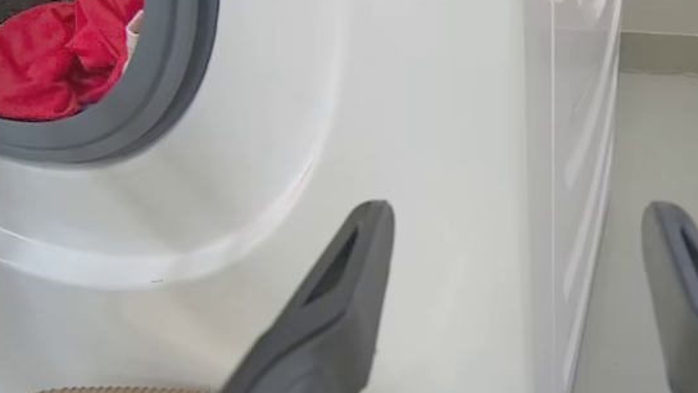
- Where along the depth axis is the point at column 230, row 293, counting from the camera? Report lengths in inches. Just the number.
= 14
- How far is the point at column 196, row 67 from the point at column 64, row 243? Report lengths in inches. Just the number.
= 7
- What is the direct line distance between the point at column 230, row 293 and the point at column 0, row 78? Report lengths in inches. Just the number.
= 7
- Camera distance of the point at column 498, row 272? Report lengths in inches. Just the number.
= 11
